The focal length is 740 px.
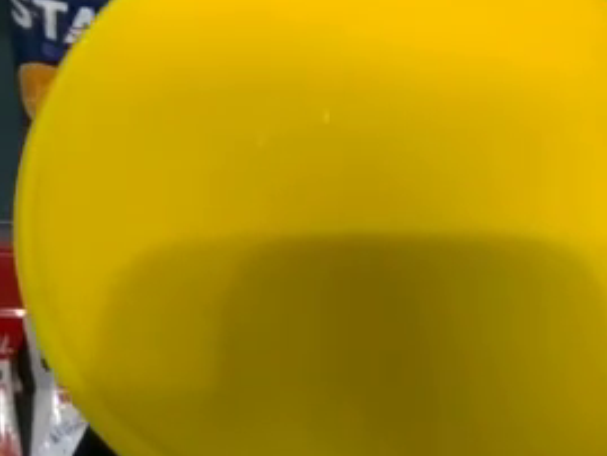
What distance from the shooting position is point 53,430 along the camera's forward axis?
27.43 inches

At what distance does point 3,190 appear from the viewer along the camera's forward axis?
14.61 inches

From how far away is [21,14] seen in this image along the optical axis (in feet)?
0.88

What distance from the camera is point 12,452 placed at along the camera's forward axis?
0.68m
